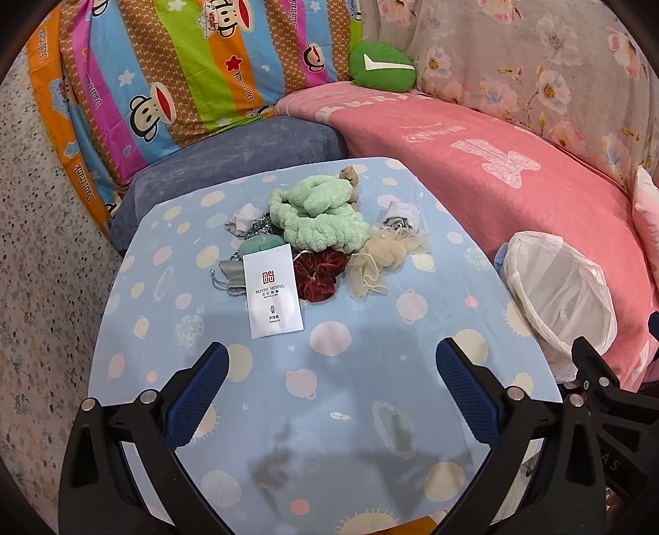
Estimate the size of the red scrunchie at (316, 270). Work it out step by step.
True size ~ 6.2 cm
Opposite edges: (319, 252), (326, 299)
Size in the image = sqrt((326 - 319)**2 + (299 - 252)**2) = 48 px
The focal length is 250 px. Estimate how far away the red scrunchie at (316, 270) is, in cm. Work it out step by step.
Depth = focal length * true size / size in the image = 250 * 6.2 / 48 = 32.3 cm
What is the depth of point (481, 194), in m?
0.464
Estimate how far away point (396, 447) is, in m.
0.201
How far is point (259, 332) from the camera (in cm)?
29.7
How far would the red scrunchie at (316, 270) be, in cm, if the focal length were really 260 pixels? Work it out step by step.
Depth = focal length * true size / size in the image = 260 * 6.2 / 48 = 33.6 cm
